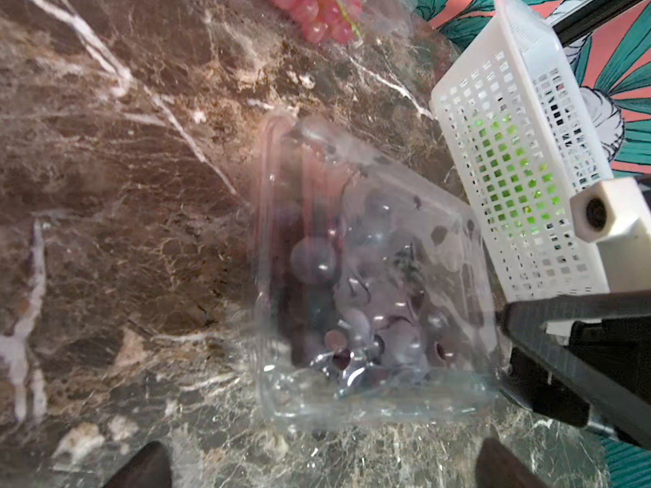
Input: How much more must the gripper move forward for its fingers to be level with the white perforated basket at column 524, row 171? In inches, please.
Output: 11.0
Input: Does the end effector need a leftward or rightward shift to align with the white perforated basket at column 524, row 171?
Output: right
